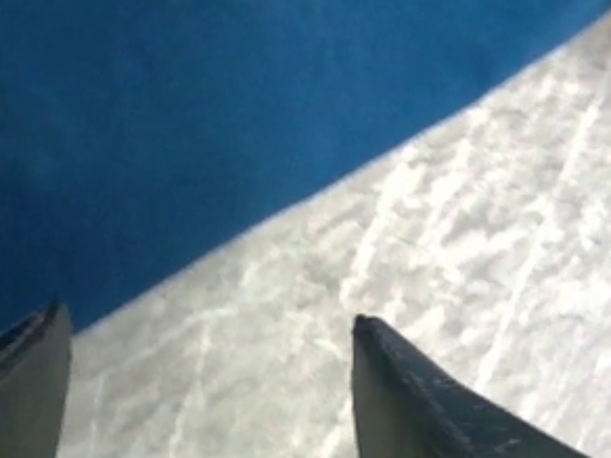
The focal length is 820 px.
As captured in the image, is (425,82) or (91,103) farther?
(425,82)

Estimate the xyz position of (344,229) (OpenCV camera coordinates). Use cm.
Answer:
(1.2, 0.0, 25.6)

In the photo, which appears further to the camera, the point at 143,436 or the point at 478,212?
the point at 478,212

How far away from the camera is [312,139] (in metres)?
0.22

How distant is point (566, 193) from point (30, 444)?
279 mm

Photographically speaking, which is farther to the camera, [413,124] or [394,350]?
[413,124]

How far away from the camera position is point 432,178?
0.28 meters

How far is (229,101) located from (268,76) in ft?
0.04

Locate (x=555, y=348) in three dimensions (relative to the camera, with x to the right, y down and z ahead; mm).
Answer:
(114, 55, 385)

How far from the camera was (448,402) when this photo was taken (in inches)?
4.03

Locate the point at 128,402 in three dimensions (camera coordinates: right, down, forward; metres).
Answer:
(-0.047, 0.046, 0.213)

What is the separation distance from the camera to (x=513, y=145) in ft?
1.02

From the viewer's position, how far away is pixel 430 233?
28.9cm

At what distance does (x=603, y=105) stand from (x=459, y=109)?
12.2cm

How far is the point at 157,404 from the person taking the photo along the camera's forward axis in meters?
0.22

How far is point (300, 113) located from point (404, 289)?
0.321ft

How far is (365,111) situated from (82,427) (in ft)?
0.37

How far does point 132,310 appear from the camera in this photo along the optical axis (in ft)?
0.68

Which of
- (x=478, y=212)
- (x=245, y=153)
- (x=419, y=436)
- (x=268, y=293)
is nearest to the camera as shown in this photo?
(x=419, y=436)

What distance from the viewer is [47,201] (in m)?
0.17

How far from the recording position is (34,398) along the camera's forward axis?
12.1 cm

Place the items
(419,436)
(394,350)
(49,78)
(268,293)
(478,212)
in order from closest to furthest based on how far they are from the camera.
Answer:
(419,436)
(394,350)
(49,78)
(268,293)
(478,212)

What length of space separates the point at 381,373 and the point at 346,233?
0.14 metres
